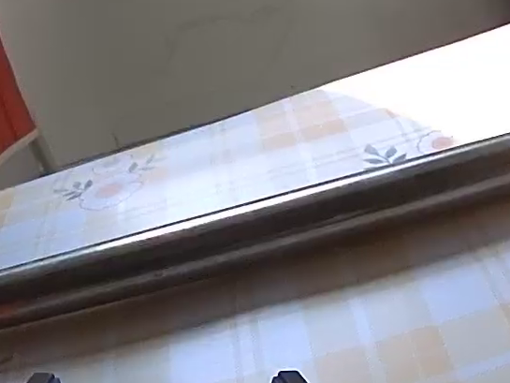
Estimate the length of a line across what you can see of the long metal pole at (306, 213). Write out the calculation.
Real size ~ 2.5 cm
Endpoints: (299, 189), (315, 246)
Apparent size = sqrt((315 - 299)**2 + (246 - 189)**2) = 59 px
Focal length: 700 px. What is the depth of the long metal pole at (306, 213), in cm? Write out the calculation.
Depth = focal length * real size / apparent size = 700 * 2.5 / 59 = 29.7 cm
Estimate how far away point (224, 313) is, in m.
0.29
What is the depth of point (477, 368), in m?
0.23
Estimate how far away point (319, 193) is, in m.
0.29
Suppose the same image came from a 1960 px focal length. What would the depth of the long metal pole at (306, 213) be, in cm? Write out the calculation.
Depth = focal length * real size / apparent size = 1960 * 2.5 / 59 = 83.1 cm
